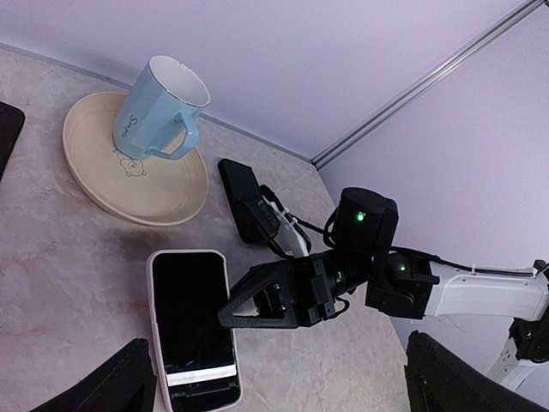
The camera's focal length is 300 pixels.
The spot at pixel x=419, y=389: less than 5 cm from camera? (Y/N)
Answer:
N
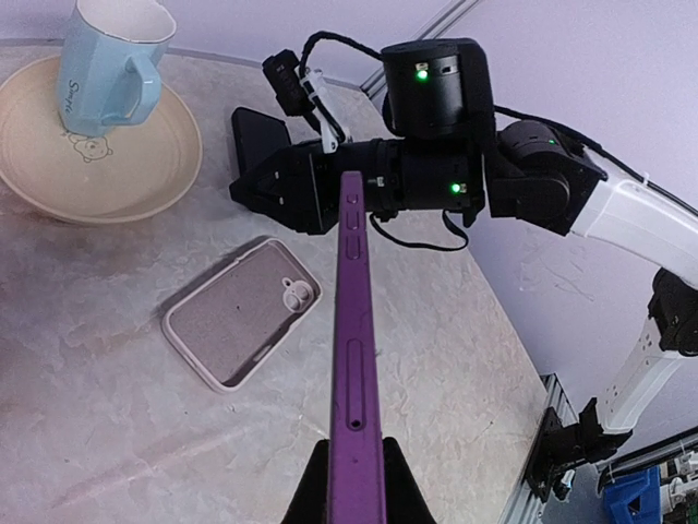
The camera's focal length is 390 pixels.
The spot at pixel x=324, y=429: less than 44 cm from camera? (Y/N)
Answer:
Y
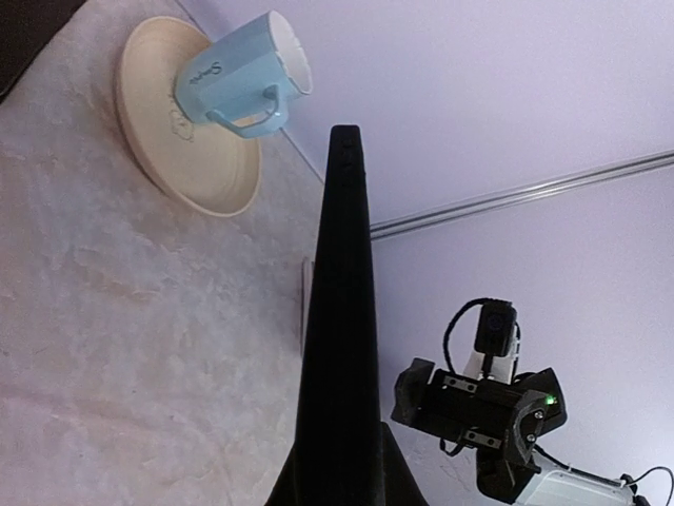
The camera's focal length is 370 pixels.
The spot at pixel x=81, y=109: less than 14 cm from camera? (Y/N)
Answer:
N
